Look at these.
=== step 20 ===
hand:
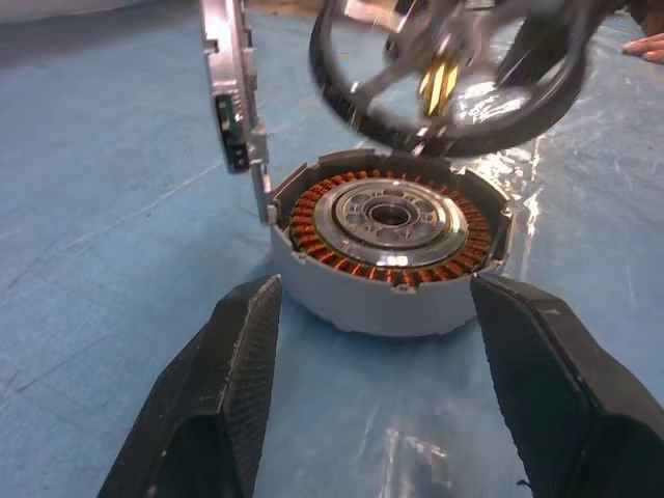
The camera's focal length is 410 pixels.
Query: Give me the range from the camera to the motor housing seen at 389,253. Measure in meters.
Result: About 0.141 metres
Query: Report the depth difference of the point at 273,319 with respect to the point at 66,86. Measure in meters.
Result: About -0.234 metres
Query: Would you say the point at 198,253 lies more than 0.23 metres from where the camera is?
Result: Nope
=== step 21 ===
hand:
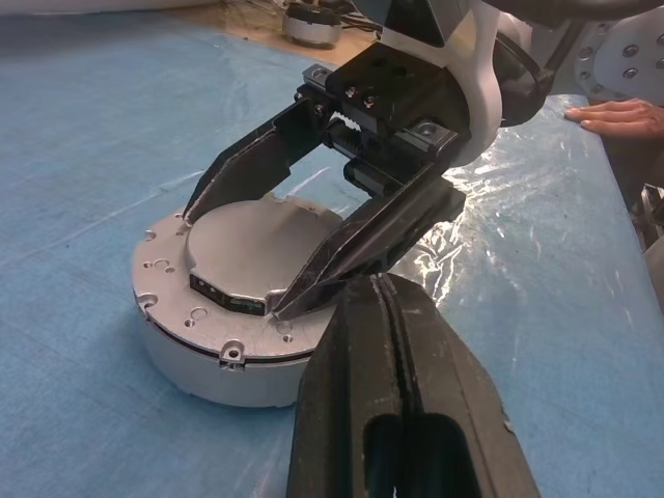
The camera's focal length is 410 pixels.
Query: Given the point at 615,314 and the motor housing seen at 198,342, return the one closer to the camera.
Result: The motor housing seen at 198,342
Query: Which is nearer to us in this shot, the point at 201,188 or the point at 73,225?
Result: The point at 201,188
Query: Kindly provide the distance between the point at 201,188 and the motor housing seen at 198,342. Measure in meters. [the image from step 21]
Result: About 0.065 metres
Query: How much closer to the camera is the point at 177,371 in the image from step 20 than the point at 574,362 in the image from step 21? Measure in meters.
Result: 0.127 metres
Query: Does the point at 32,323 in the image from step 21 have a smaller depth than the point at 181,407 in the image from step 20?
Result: Nope
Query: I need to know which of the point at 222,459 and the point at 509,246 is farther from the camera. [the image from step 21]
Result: The point at 509,246
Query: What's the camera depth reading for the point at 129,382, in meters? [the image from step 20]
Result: About 0.131 metres
